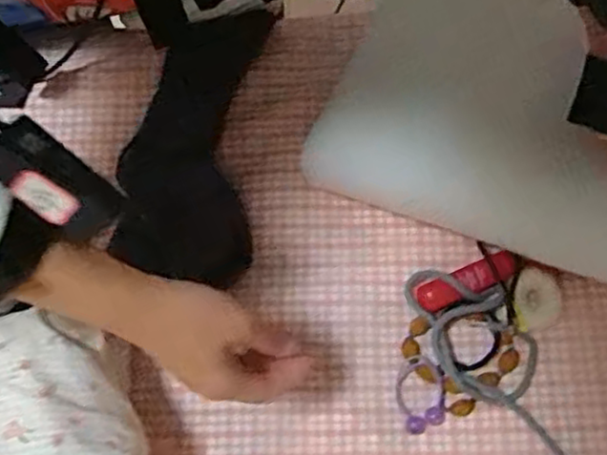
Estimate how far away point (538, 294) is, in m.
0.56
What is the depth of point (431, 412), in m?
0.56
